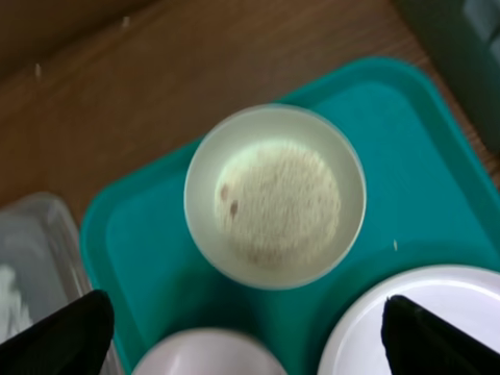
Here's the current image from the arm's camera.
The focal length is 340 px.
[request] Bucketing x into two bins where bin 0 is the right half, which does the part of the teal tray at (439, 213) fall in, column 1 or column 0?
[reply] column 0
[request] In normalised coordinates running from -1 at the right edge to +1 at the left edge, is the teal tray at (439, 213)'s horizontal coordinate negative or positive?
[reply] negative
